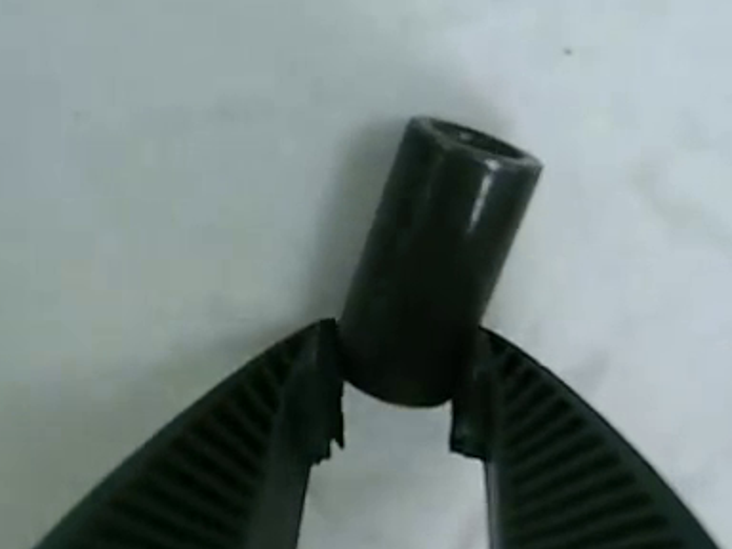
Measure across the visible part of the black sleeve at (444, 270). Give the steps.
True size ≈ 1.9 cm
Endpoints: (367, 242), (494, 289)
Size in the image = sqrt((494 - 367)^2 + (289 - 242)^2) = 135 px
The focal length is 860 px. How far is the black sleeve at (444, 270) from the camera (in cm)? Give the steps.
Depth = focal length * true size / size in the image = 860 * 1.9 / 135 = 12.1 cm
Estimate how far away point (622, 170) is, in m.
0.132
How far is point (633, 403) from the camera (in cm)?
14.1
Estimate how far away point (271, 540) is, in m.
0.102
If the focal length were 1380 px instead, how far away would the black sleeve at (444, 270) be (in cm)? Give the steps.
Depth = focal length * true size / size in the image = 1380 * 1.9 / 135 = 19.4 cm
